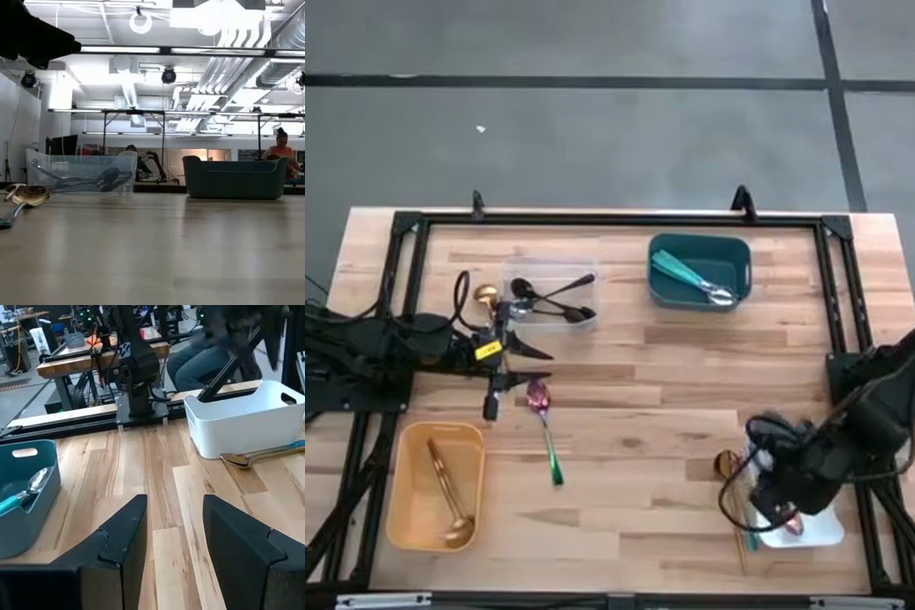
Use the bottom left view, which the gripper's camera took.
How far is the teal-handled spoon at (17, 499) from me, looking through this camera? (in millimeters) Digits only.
432
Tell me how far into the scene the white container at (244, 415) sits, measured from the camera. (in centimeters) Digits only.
45.0
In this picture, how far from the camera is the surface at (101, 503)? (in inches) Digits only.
17.3
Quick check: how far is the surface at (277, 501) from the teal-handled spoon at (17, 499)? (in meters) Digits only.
0.392
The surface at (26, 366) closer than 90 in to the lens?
No.
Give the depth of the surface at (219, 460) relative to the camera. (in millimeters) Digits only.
492
